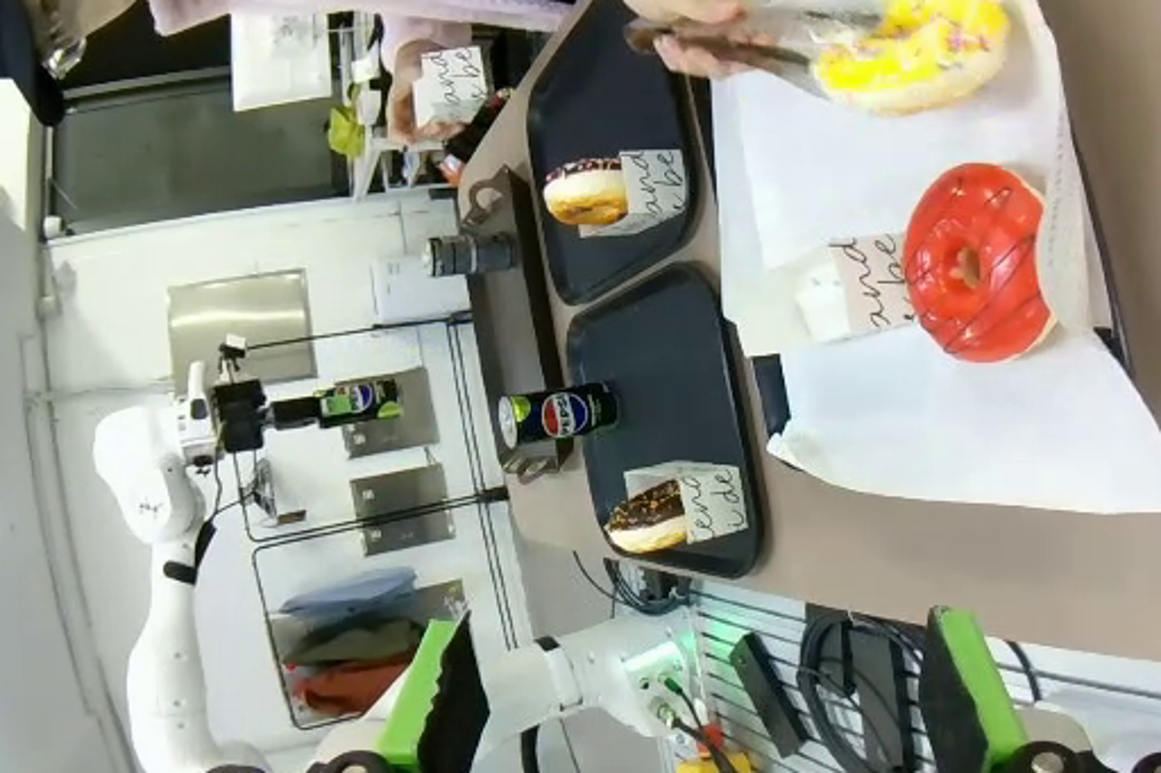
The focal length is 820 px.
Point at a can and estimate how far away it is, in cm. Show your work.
Location: (572, 411)
Edge pixels: (499, 423), (617, 403)
Size in the image = sqrt((617 - 499)**2 + (423 - 403)**2) = 120 px
True size ~ 12.3 cm
Depth = focal length * true size / size in the image = 820 * 12.3 / 120 = 84.0 cm
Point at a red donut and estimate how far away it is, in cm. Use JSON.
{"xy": [971, 257], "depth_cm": 36.4}
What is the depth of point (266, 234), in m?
3.290
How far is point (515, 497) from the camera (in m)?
1.269
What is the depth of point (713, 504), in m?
0.665
